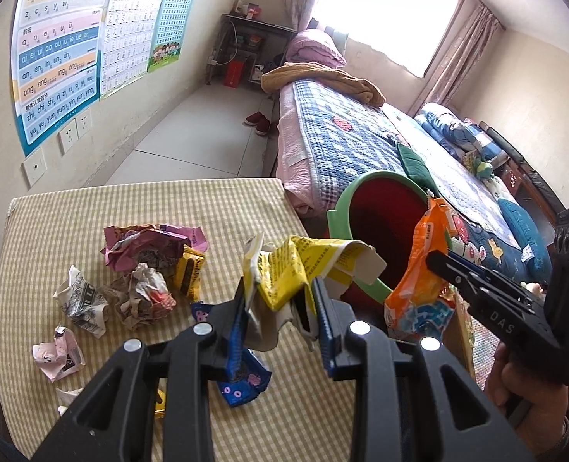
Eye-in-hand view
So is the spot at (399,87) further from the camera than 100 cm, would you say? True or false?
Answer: True
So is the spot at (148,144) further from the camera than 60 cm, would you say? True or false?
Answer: True
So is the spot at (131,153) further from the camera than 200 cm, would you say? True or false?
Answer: False
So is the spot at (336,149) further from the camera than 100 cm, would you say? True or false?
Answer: False
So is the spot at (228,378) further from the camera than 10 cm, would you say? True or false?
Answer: False
